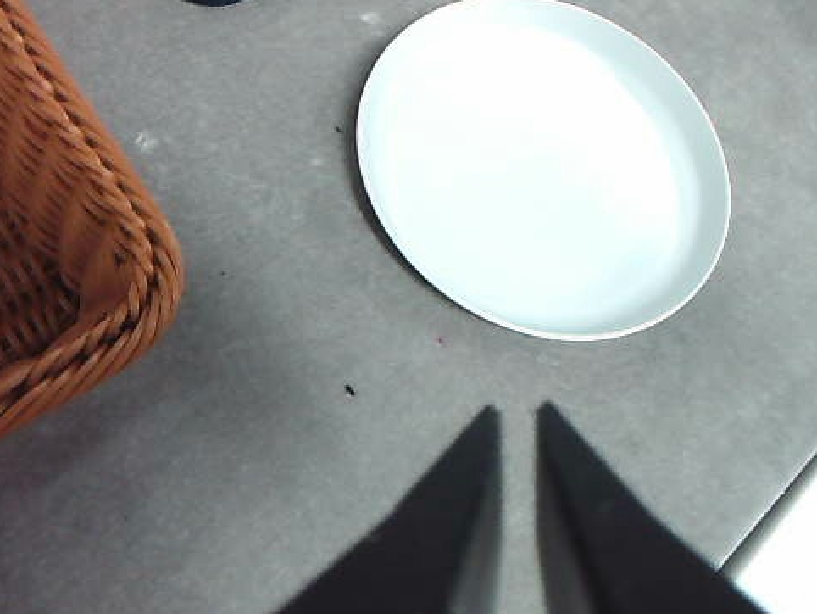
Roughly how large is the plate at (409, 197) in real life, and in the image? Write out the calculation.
True size: about 18.7 cm
Opposite edges: (371, 68), (712, 267)
Size in pixels = sqrt((712 - 371)^2 + (267 - 68)^2) = 395 px
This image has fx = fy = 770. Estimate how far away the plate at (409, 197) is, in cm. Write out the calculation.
Depth = focal length * true size / size in pixels = 770 * 18.7 / 395 = 36.5 cm
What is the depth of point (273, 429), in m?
0.296
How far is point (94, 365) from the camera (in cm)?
23.4
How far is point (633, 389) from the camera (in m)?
0.348
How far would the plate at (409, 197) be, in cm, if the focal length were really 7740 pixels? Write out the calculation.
Depth = focal length * true size / size in pixels = 7740 * 18.7 / 395 = 366.4 cm
